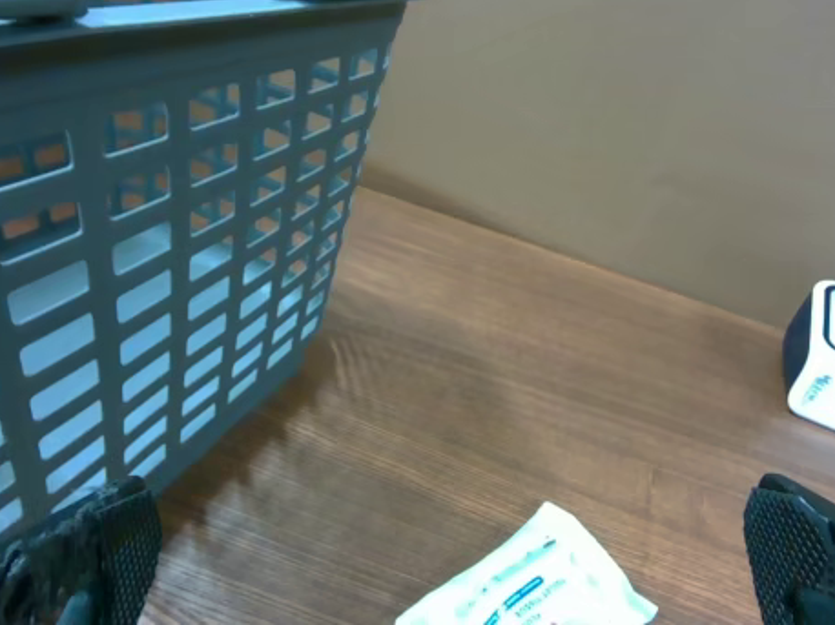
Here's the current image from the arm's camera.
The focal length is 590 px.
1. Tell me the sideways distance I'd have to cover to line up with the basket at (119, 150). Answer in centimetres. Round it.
11 to the left
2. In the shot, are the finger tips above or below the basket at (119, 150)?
below
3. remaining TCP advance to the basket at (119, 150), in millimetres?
126
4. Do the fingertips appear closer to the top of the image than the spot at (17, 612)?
yes
